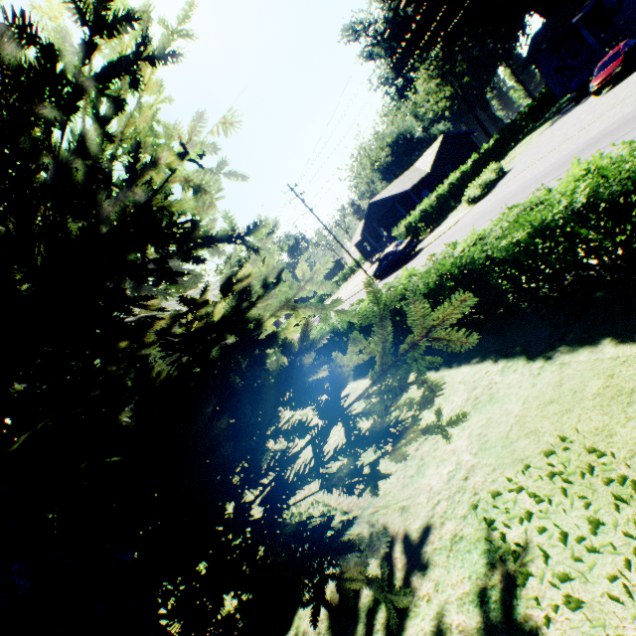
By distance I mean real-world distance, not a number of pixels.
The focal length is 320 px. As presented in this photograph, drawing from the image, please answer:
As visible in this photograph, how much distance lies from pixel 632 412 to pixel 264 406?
12.2 feet

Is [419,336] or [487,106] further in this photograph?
[487,106]

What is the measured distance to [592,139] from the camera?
1301cm

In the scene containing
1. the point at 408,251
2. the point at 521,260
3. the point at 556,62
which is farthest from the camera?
the point at 556,62

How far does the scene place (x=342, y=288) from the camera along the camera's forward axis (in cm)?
5981

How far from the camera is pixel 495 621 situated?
2703 millimetres

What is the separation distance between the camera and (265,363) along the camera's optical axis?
16.1 ft

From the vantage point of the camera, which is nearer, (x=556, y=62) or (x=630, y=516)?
(x=630, y=516)

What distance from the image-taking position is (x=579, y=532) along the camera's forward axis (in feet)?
9.10

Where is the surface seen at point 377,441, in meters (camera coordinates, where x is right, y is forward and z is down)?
(0.46, 2.45, 0.95)

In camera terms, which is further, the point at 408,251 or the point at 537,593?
the point at 408,251

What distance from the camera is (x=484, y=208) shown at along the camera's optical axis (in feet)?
60.8

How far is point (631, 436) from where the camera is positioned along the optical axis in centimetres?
308

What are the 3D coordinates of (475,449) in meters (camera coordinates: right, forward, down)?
(2.17, 4.39, 1.82)

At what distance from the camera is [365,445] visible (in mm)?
2410

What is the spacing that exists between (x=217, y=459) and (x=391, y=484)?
3672 millimetres

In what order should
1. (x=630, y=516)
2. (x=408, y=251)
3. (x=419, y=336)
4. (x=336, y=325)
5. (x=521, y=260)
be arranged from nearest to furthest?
1. (x=419, y=336)
2. (x=630, y=516)
3. (x=521, y=260)
4. (x=336, y=325)
5. (x=408, y=251)

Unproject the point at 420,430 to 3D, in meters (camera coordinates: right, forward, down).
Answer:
(0.85, 2.61, 0.93)

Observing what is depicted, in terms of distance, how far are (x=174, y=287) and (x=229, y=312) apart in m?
1.22

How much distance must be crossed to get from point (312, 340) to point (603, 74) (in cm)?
2890

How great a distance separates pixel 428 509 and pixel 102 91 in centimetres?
579

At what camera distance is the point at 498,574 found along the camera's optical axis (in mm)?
2967

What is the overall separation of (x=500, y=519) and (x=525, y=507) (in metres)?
0.29
